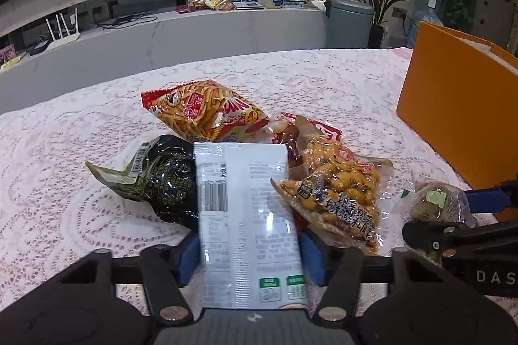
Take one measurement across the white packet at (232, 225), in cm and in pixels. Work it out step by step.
Physical span: about 5.4 cm
Edge pixels: (199, 228), (293, 222)
Span in the image = sqrt((293 - 199)^2 + (228 - 222)^2) = 94 px
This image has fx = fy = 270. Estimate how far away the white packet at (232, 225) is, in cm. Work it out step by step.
Distance = focal length * physical span / span in the image = 270 * 5.4 / 94 = 15.5 cm
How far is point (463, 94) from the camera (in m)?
0.182
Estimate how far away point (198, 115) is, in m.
0.207
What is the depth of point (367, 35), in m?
1.263
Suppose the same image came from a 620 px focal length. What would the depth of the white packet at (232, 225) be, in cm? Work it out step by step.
Distance = focal length * physical span / span in the image = 620 * 5.4 / 94 = 35.6 cm
